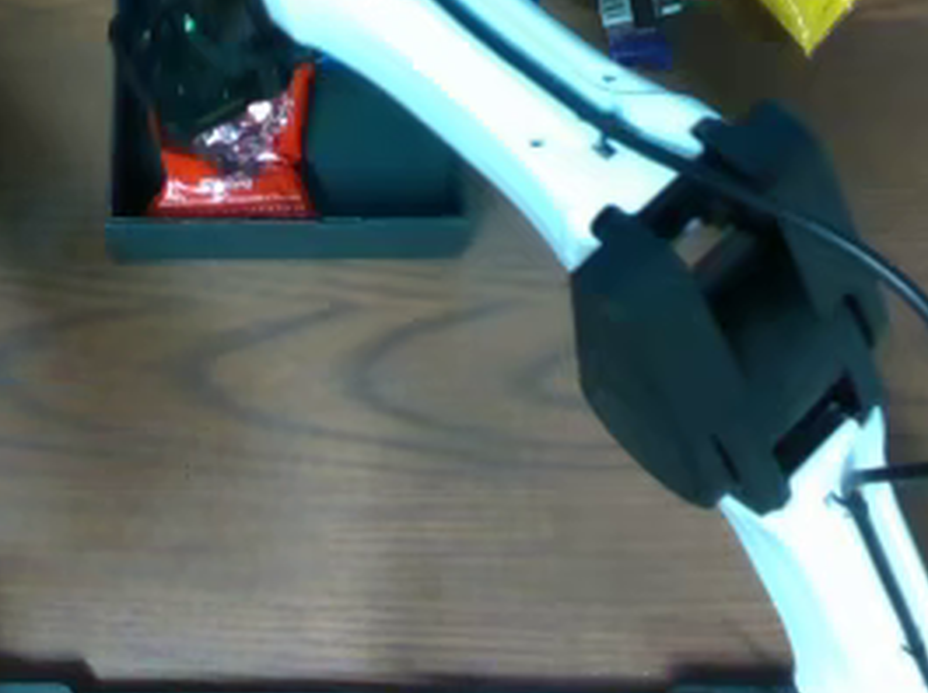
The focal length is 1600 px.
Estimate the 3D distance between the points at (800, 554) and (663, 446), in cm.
8.5
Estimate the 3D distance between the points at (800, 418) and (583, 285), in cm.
10.8
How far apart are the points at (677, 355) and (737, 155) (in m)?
0.065
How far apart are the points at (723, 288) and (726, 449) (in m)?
0.056
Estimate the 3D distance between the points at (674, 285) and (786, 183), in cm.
5.0
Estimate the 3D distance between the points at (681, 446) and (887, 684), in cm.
19.5
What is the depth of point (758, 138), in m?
0.506
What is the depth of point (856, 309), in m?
0.544
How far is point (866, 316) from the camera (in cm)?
54.2
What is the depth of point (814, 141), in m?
0.504
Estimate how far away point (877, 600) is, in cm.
60.7
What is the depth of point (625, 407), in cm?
54.0
